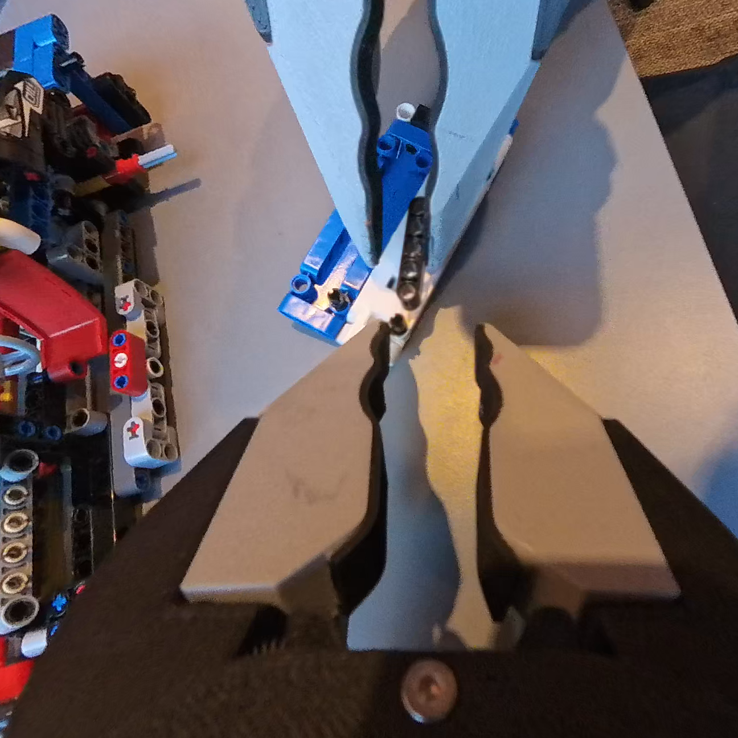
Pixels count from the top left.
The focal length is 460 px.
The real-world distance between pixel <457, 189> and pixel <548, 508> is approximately ninety-two millimetres.
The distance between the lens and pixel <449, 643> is one hundred thirty-three millimetres.
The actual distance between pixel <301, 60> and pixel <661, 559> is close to one hundred thirty-three millimetres.
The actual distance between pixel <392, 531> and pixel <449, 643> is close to thirty-six millimetres.
